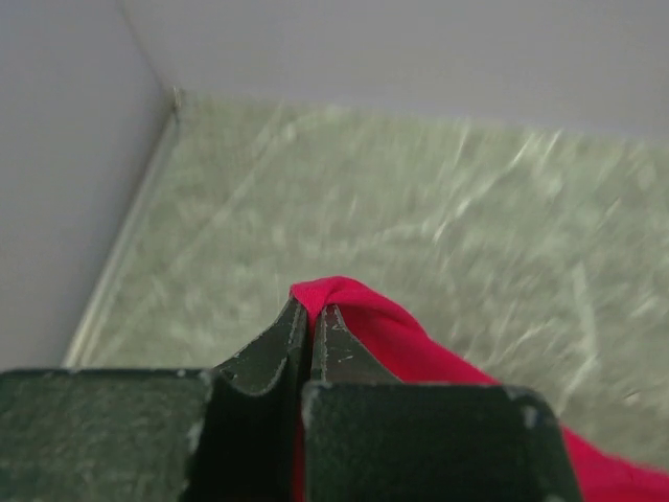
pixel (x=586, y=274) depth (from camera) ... 40 cm.
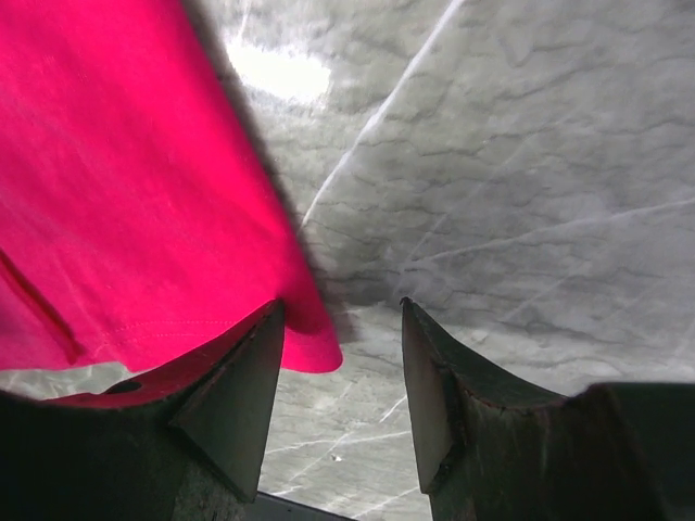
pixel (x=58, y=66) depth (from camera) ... 12 cm.
